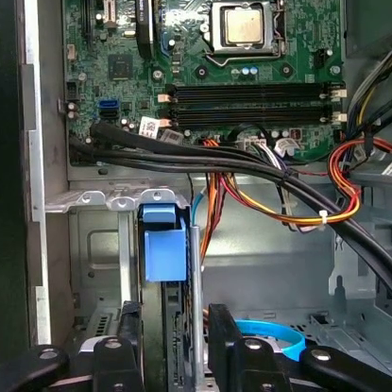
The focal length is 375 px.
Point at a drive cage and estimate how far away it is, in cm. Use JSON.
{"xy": [100, 201], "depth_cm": 18.9}
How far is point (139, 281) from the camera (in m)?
0.20
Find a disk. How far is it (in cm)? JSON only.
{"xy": [164, 259], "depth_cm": 19.1}
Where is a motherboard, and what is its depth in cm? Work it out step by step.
Location: (229, 52)
Opposite edges: (65, 49), (340, 49)
Span in the image = 340 − 65 = 275 px
Actual span ≈ 24.3 cm
Depth = focal length × actual span / span in the image = 375 × 24.3 / 275 = 33.1 cm
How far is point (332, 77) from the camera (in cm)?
32.8
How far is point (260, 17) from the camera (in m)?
0.32
